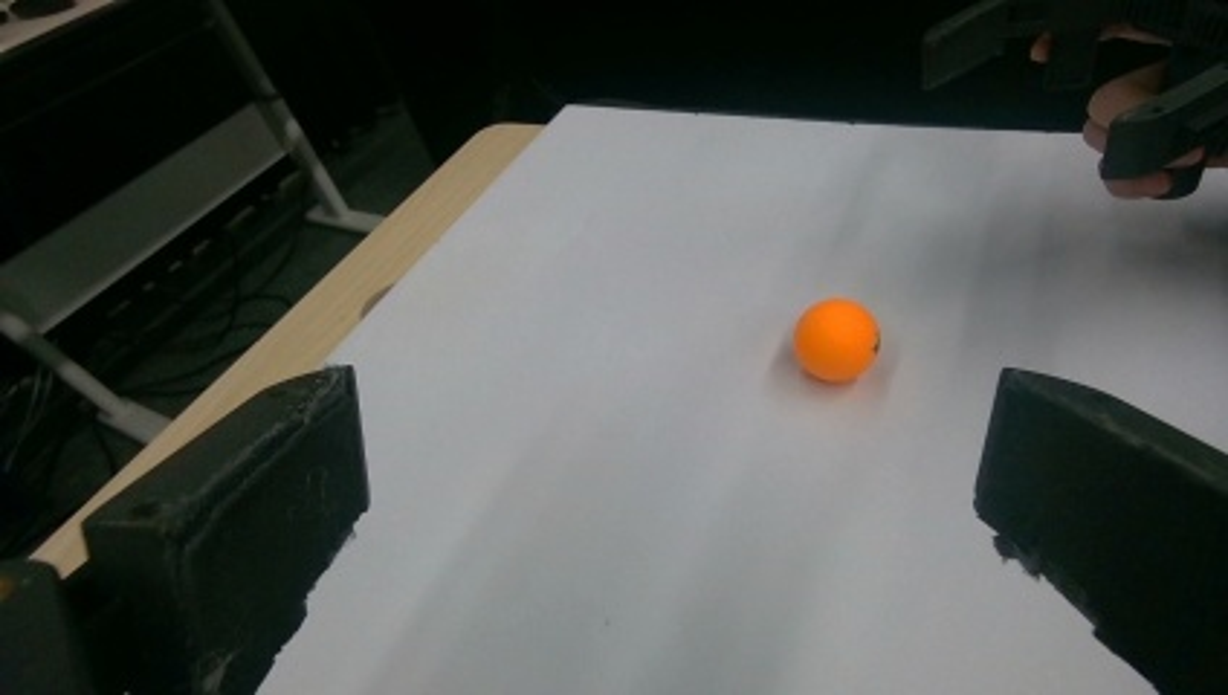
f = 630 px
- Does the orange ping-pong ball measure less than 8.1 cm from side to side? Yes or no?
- Yes
